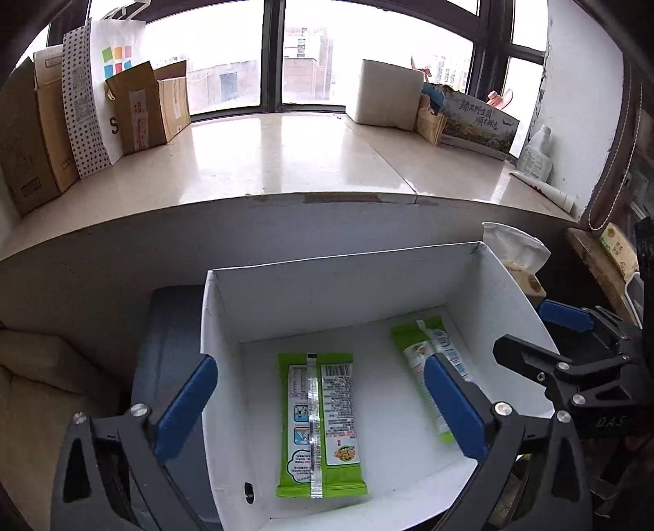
1. Which of these two is further from the camera: pixel (454,386), pixel (245,112)?
pixel (245,112)
2. How far is pixel (288,495) away from pixel (245,112) (millimetres)?
835 mm
3. How far off is pixel (249,364) from pixel (423,215) (millimetres)?
283 mm
4. I'm checking: pixel (288,495) further than 320 mm from the camera?
no
5. How much distance separates the camera from pixel (421,375) (millimetres)?
251 mm
